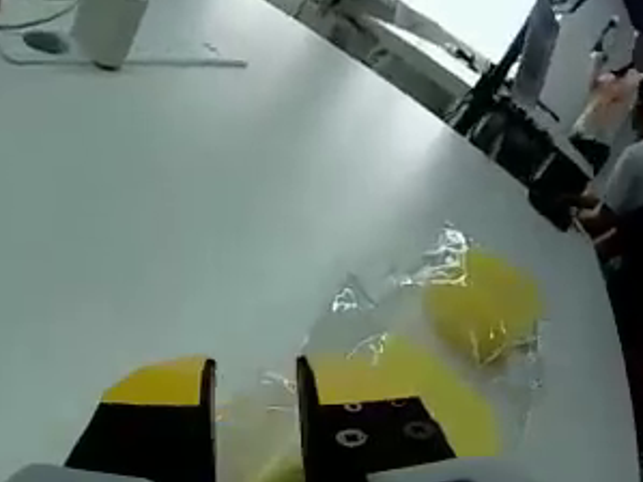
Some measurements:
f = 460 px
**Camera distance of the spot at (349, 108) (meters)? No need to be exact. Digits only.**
0.58

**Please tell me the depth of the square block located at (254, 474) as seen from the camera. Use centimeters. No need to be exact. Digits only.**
16

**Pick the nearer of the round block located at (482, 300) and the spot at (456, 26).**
round block located at (482, 300)

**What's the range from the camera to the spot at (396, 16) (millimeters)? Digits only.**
4415

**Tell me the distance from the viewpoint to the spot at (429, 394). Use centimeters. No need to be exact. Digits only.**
18

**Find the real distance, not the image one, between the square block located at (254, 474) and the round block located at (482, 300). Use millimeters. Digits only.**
181

